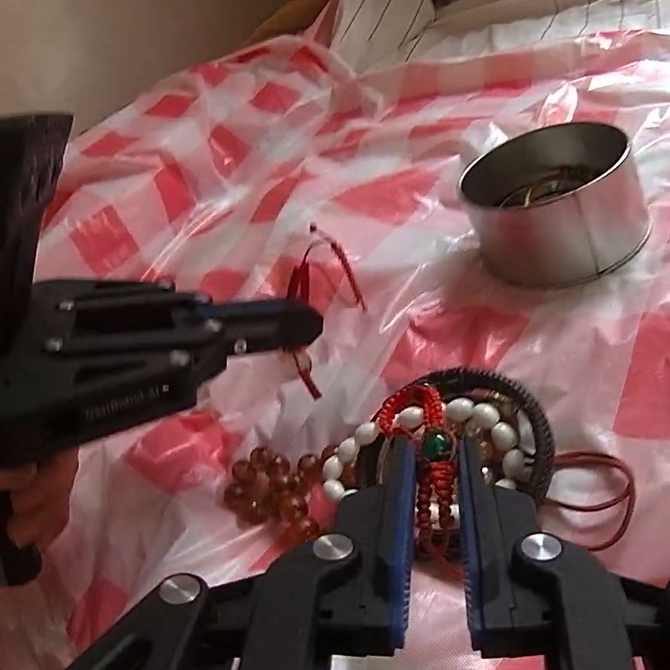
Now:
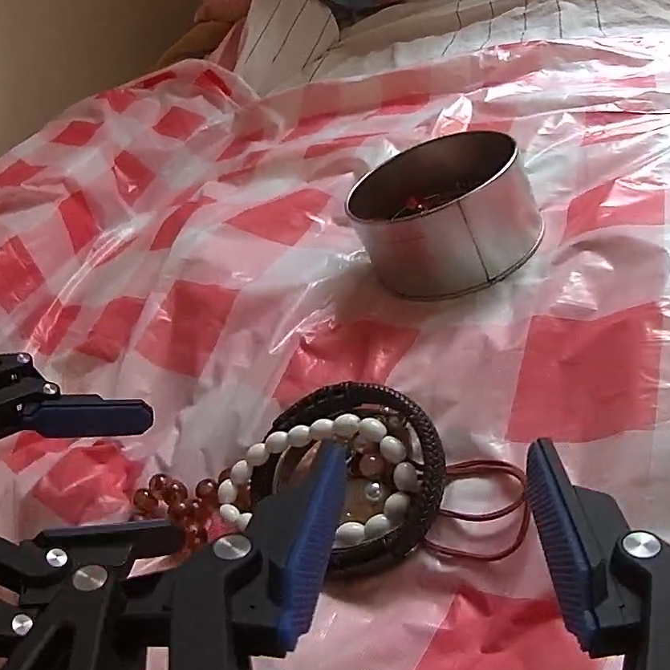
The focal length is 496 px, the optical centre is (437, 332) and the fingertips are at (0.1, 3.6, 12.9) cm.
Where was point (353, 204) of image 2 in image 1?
[465, 188]
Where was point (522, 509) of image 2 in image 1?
[626, 503]
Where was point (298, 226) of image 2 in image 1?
[405, 207]
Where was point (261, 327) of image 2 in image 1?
[370, 307]
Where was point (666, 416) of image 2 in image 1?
out of view
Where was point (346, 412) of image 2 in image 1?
[458, 397]
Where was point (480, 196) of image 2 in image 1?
[595, 189]
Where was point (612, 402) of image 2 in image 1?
out of view
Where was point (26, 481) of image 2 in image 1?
[118, 446]
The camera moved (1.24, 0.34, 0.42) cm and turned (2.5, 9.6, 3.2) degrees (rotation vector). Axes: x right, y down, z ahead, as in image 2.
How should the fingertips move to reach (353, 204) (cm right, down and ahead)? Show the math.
Same point in image 1: (465, 188)
Lens distortion: too large to triangulate
Estimated depth ~ 26.4 cm
Right of the camera ~ -4.6 cm
Down from the camera ~ -7.1 cm
Offset = (right, down, depth) - fingertips = (-4.6, -7.1, 26.4) - (0.1, 3.6, 12.9) = (-4.7, -10.7, 13.5) cm
Is that point where the fingertips would close? no
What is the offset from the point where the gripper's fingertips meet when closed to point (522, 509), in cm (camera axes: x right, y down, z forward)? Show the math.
Same point in image 1: (626, 503)
Lens distortion: too large to triangulate
Estimated depth ~ 15.0 cm
Right of the camera ~ 2.7 cm
Down from the camera ~ 5.7 cm
Offset = (right, down, depth) - fingertips = (2.7, 5.7, 15.0) - (0.1, 3.6, 12.9) = (2.6, 2.1, 2.1) cm
Is that point where the fingertips would close? no
